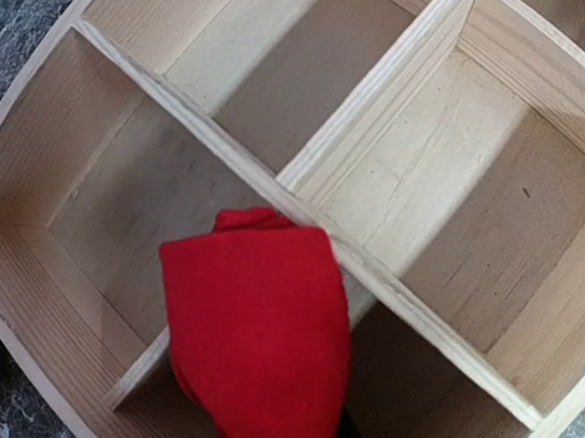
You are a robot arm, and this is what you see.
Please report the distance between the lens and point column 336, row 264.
0.079 m
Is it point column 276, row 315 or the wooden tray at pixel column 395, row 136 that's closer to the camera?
Point column 276, row 315
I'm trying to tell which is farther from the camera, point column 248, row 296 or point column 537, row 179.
Point column 537, row 179
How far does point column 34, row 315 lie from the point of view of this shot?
0.106 m
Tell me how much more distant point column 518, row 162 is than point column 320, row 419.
0.053 m
